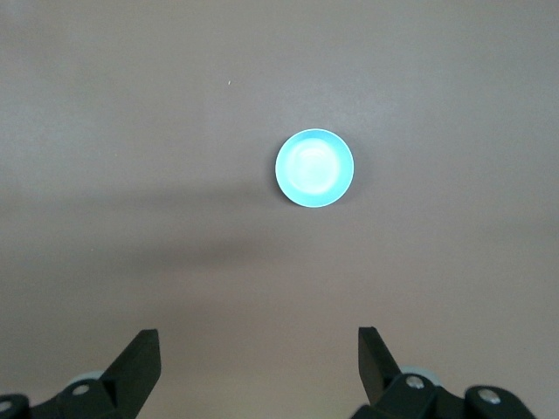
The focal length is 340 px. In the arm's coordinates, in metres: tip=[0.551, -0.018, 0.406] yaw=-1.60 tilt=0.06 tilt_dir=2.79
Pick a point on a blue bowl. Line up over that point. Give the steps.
Blue bowl: pixel (314, 167)
Spot straight below the gripper: (277, 204)
Offset right in the picture ~ 0.062 m
Offset up in the picture ~ 0.062 m
Picture right, in the arm's axes = (cos(yaw), sin(yaw)) = (cos(-1.60), sin(-1.60)) = (-0.029, -1.000)
Picture up, in the arm's axes = (-sin(yaw), cos(yaw)) = (1.000, -0.029)
Move = offset right * picture right + offset up * picture up = 0.062 * (-0.029, -1.000) + 0.062 * (1.000, -0.029) = (0.060, -0.064) m
Goal = tip + move = (0.551, -0.018) + (0.060, -0.064) = (0.611, -0.082) m
Length of the move = sqrt(0.060**2 + (-0.064)**2) = 0.088 m
Lined up before the move (within 0.02 m)? 0.088 >= 0.02, so no
